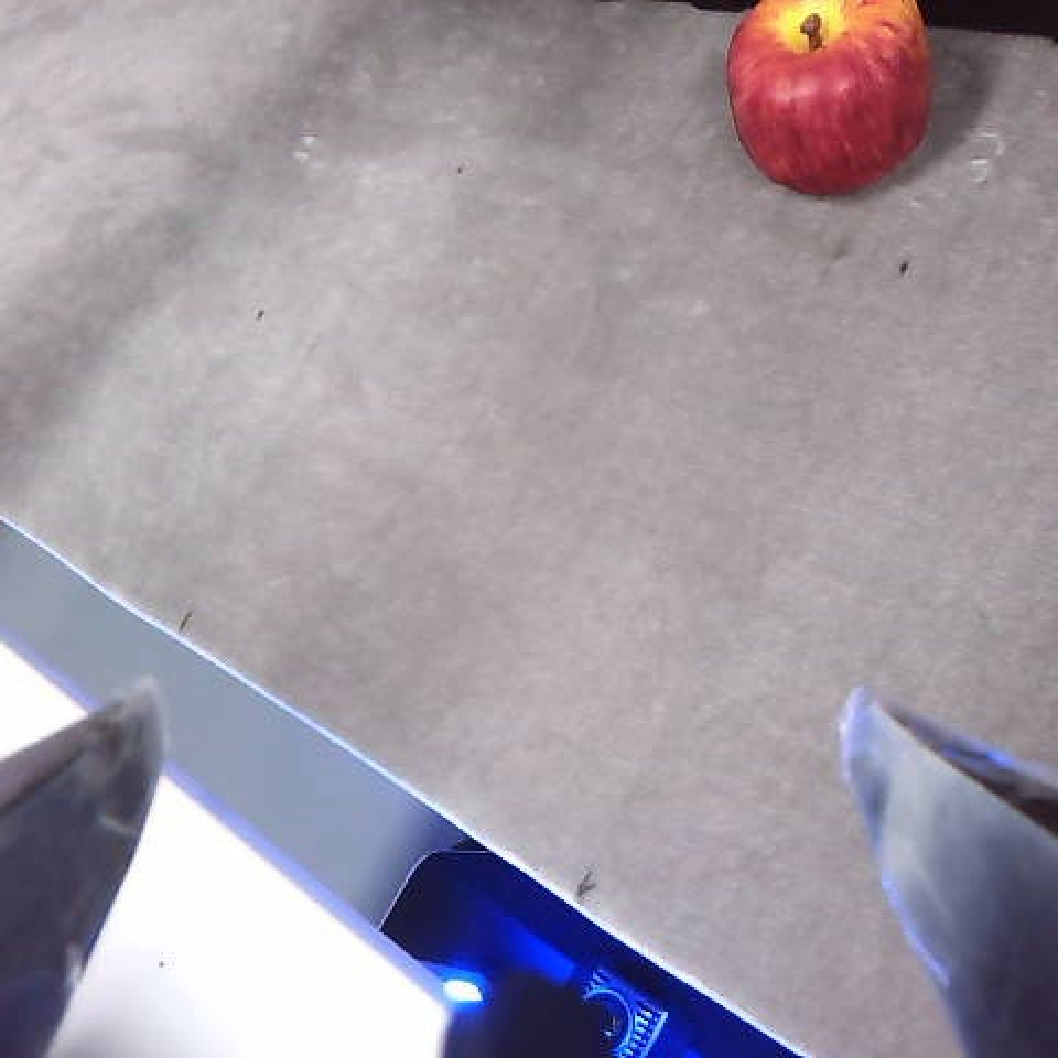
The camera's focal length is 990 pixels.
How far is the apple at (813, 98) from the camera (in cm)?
33.3
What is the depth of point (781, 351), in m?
0.373
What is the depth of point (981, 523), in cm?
32.1
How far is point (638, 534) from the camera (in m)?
0.369
